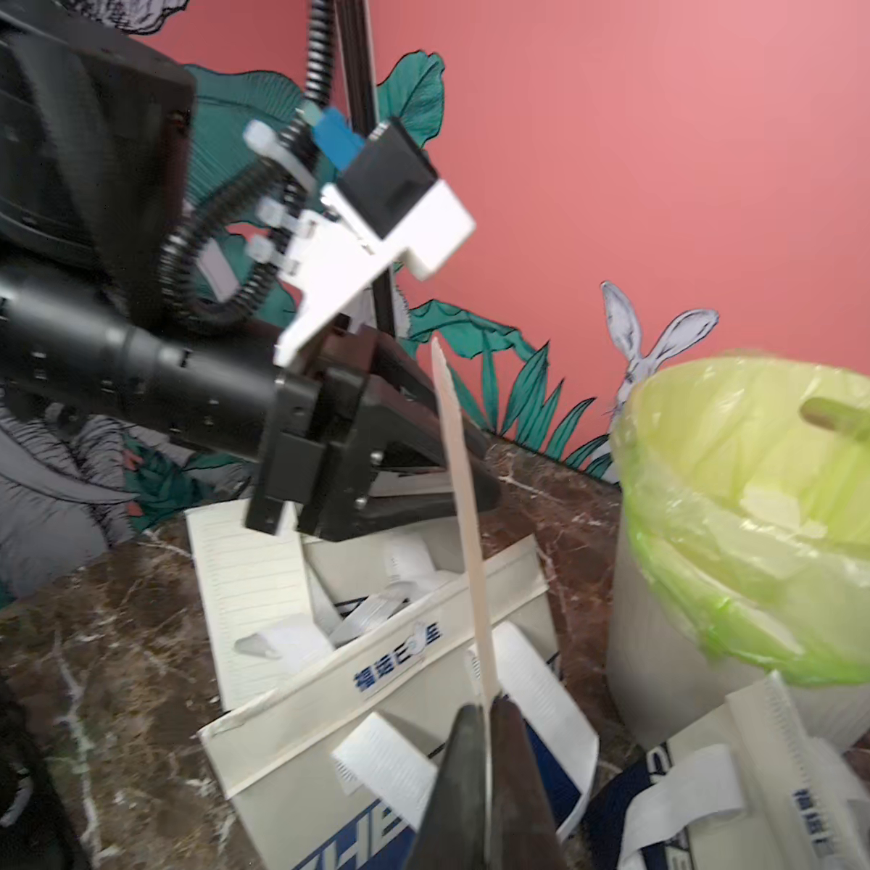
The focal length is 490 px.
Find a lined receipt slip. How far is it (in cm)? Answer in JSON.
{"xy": [251, 566], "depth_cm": 34.1}
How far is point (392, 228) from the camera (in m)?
0.18
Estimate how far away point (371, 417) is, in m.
0.18
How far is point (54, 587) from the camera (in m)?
0.63
